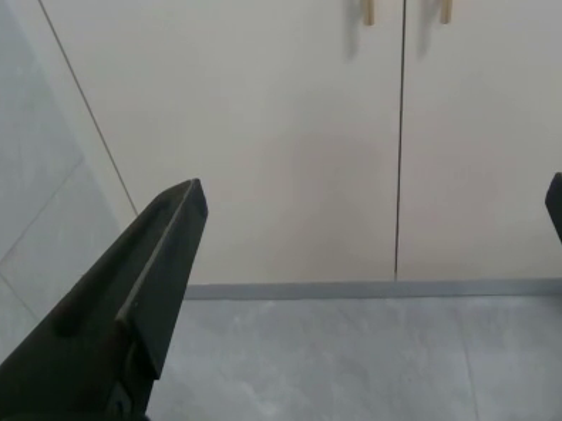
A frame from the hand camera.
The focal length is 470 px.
Q: depth from camera for the point at (332, 379)
A: 77.8 cm
Q: Along the viewing direction, how far away is the double cabinet doors at (246, 137)?
A: 62.4 cm
Q: Estimate the distance between the camera and the grey floor tiles at (316, 377).
A: 78.5 cm
